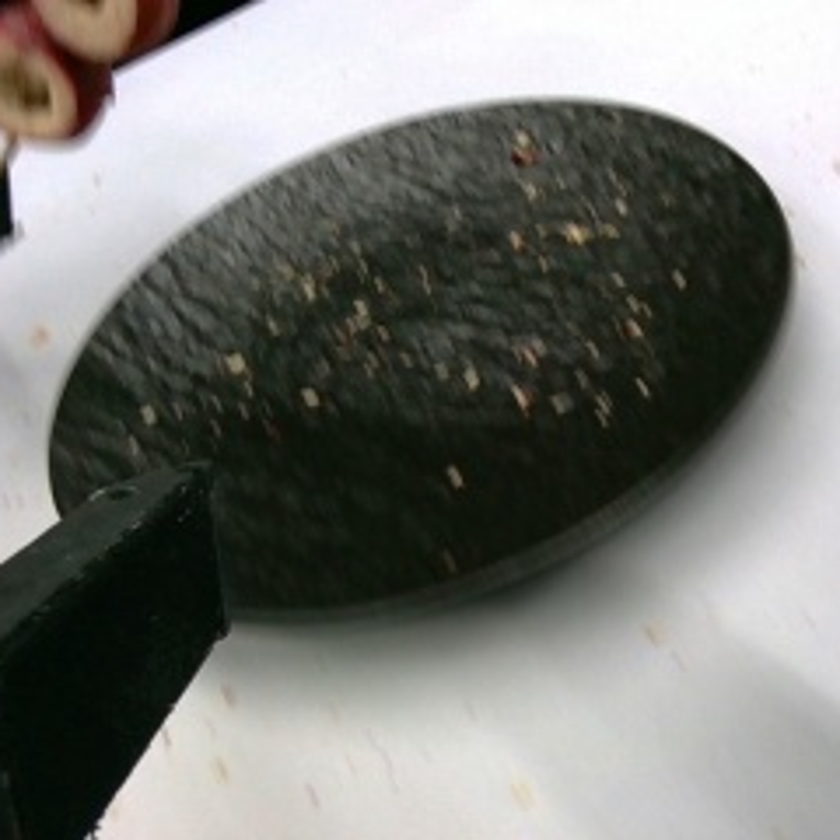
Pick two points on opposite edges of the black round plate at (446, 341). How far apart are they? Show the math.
Physical span ~ 19.5 cm
Edge pixels: (54, 485), (785, 242)
Span in pixels = sqrt((785 - 54)**2 + (485 - 242)**2) = 770 px
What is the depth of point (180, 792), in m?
0.154
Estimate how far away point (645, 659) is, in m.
0.151
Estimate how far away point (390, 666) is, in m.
0.162
